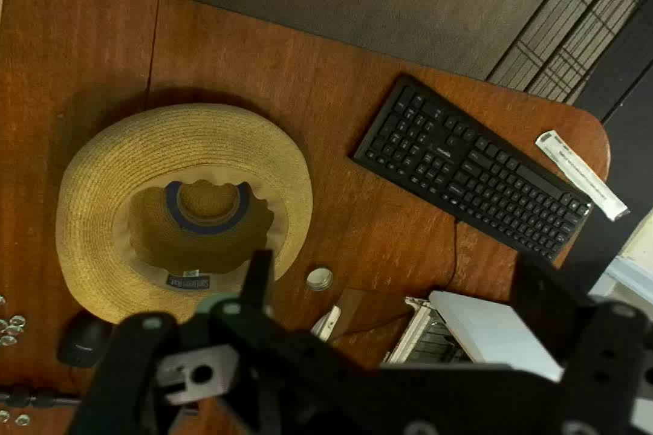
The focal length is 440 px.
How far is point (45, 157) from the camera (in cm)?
55.3
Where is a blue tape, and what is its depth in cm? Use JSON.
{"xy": [196, 228], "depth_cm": 62.7}
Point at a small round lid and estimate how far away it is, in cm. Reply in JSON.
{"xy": [318, 279], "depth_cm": 72.1}
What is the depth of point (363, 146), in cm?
62.1
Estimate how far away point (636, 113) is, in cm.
155.7
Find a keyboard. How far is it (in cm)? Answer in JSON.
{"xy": [473, 169], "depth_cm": 68.1}
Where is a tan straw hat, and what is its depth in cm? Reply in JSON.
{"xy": [104, 212], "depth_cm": 48.4}
